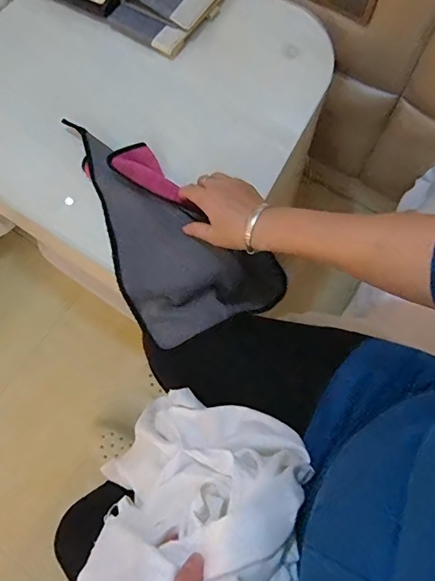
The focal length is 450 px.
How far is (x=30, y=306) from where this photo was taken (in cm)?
121.0

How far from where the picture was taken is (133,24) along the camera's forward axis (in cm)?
71.6

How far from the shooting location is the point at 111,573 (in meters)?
0.410

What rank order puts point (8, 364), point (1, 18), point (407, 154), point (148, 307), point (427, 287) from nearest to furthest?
point (427, 287), point (148, 307), point (1, 18), point (407, 154), point (8, 364)

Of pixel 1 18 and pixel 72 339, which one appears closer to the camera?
pixel 1 18

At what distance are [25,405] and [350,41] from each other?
1116 millimetres

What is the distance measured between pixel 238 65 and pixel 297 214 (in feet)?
1.203

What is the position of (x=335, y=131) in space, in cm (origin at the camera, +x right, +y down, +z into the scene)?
(27.7, -37.6, 104.7)

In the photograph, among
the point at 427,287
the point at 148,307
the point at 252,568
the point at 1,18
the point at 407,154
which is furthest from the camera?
the point at 407,154

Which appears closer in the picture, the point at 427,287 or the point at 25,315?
the point at 427,287

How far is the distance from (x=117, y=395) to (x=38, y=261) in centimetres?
42.7

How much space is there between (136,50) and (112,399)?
0.843 meters

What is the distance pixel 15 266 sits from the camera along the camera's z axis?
1.210 m

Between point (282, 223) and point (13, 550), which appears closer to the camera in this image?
point (282, 223)

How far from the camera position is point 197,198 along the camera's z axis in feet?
1.797

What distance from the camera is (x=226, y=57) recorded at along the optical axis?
721 mm

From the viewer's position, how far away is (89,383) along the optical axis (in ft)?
3.935

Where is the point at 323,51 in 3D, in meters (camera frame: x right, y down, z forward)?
(0.169, -0.381, 0.701)

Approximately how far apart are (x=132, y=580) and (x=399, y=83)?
0.923m

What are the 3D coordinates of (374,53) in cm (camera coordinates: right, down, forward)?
(29.9, -45.2, 84.1)

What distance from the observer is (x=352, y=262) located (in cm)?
46.8

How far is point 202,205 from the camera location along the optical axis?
54.4cm

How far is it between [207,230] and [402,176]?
0.674m
